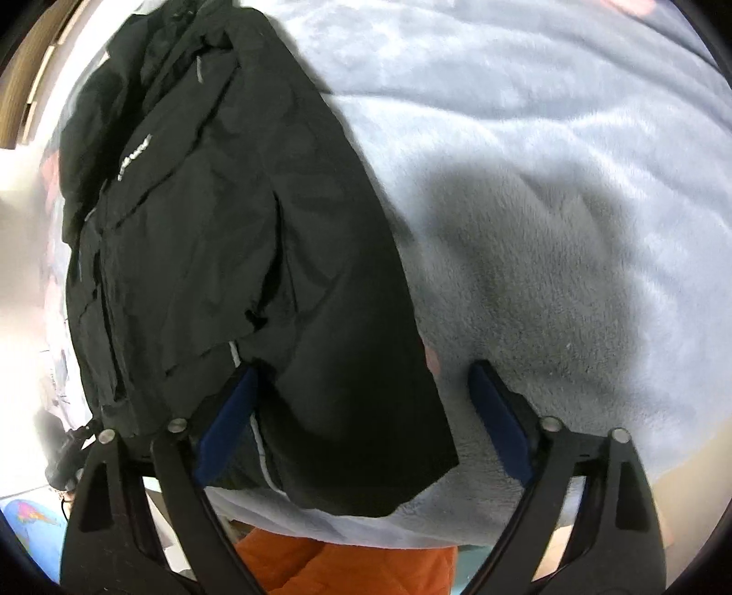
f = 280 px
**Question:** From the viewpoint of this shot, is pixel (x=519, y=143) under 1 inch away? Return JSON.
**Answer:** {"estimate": false}

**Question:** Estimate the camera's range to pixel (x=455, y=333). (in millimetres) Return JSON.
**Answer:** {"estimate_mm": 106}

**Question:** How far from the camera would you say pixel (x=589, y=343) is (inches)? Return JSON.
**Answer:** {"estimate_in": 3.4}

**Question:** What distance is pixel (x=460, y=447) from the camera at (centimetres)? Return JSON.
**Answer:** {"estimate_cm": 10.7}

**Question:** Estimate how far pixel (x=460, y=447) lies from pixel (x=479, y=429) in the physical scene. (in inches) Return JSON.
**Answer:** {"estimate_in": 0.5}

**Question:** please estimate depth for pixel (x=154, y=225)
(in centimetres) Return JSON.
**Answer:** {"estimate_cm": 16.3}

